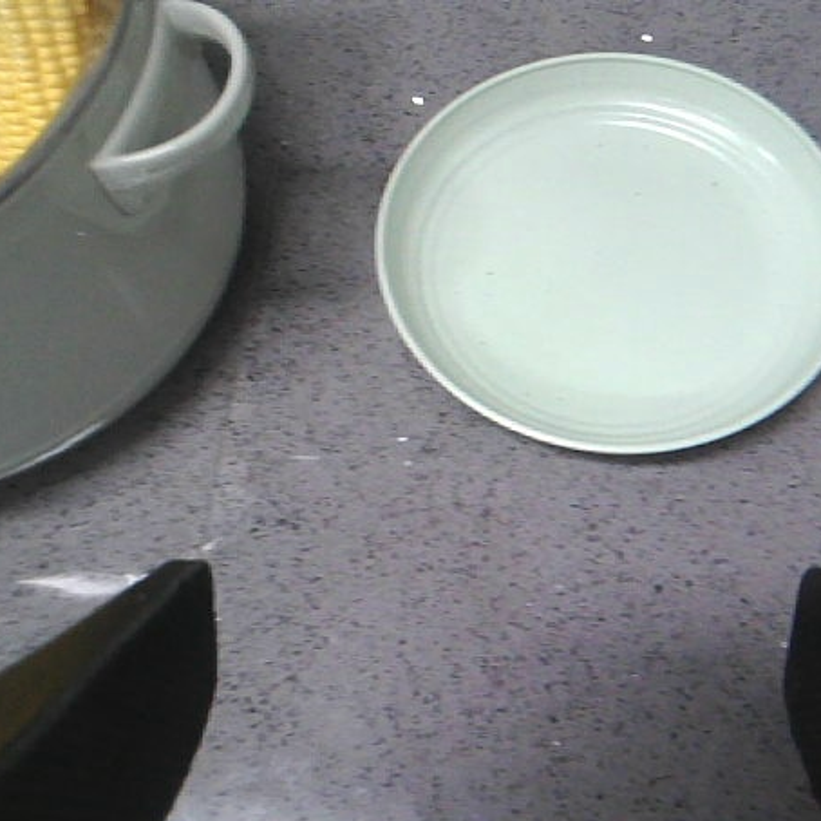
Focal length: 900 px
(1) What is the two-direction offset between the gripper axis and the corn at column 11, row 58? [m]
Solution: Left by 0.158 metres, up by 0.071 metres.
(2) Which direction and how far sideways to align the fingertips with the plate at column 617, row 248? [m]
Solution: Right by 0.048 metres.
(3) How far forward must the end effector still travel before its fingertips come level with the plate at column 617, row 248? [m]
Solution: Roughly 0.288 metres.
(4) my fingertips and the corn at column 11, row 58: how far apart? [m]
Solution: Roughly 0.274 metres.
